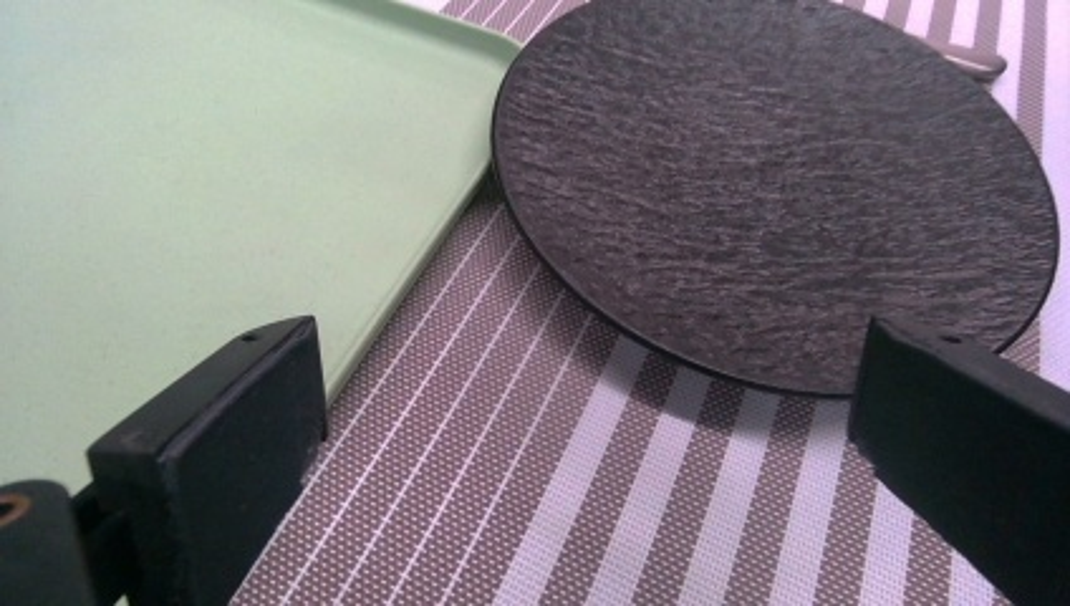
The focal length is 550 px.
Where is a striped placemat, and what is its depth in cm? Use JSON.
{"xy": [556, 473], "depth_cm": 16.8}
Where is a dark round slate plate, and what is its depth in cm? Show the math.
Position in the image: (773, 183)
Edges: (508, 198), (1051, 198)
Size in the image = 1051 - 508 = 543 px
Actual size ≈ 20.2 cm
Distance from the camera = focal length × actual size / size in the image = 550 × 20.2 / 543 = 20.5 cm
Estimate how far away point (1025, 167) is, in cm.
21.1
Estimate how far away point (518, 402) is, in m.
0.179
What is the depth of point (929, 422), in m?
0.077
